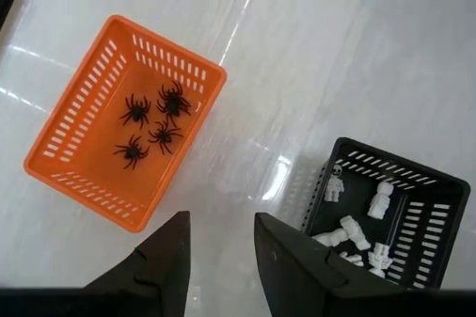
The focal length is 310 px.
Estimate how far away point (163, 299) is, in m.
0.06
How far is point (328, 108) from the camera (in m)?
0.30
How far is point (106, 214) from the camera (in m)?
0.24
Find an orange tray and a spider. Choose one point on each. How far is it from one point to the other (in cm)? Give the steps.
Orange tray: pixel (133, 62), depth ≈ 30.2 cm
Spider: pixel (162, 135), depth ≈ 29.8 cm
Difference in the image plane ≈ 7.9 cm
Depth difference = 30.2 - 29.8 = 0.4 cm
Straight-line distance = sqrt(difference in the image plane^2 + depth difference^2) = sqrt(7.9^2 + 0.4^2) = 7.9 cm
